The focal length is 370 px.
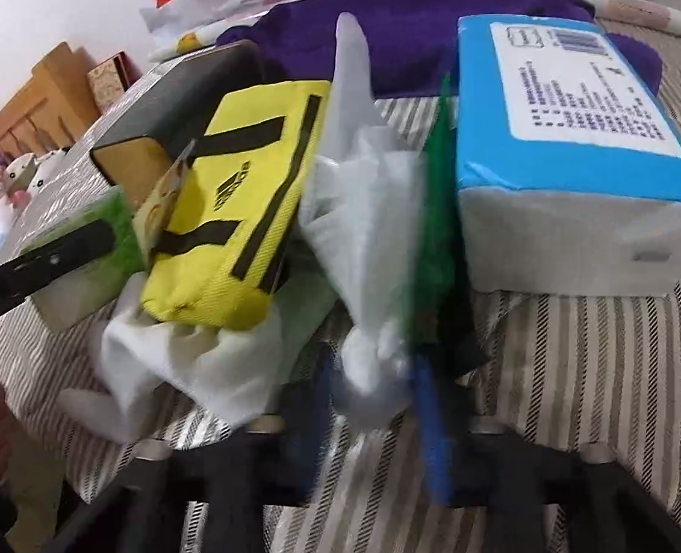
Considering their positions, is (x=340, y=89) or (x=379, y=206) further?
(x=340, y=89)

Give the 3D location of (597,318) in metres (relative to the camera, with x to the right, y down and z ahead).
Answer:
(0.098, 0.017, 0.117)

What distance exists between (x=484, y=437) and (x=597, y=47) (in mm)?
179

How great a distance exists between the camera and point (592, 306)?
0.393 feet

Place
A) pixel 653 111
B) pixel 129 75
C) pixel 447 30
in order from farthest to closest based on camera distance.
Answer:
pixel 129 75 > pixel 447 30 > pixel 653 111

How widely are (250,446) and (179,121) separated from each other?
0.177m

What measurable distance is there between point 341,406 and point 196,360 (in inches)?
1.97

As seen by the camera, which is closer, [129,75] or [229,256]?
[229,256]

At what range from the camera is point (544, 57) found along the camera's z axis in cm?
12.1

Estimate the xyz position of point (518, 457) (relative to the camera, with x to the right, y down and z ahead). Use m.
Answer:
(0.036, 0.038, 0.064)

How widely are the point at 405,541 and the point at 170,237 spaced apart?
15.0 cm

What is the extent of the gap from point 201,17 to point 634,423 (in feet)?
2.063

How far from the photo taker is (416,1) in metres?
0.315

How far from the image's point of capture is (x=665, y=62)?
0.655 feet

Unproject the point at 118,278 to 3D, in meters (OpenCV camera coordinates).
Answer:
(-0.126, 0.003, 0.184)

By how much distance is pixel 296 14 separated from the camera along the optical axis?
14.28 inches

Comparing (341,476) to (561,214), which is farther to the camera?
(341,476)

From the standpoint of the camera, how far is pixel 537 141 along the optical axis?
94 mm

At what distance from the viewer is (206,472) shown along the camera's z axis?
68 millimetres

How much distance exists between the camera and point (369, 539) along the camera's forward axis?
3.99 inches

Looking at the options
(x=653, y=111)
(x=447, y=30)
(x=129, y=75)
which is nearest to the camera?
(x=653, y=111)

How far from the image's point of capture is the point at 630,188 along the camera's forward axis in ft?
0.253

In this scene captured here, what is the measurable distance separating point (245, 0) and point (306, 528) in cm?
58.0
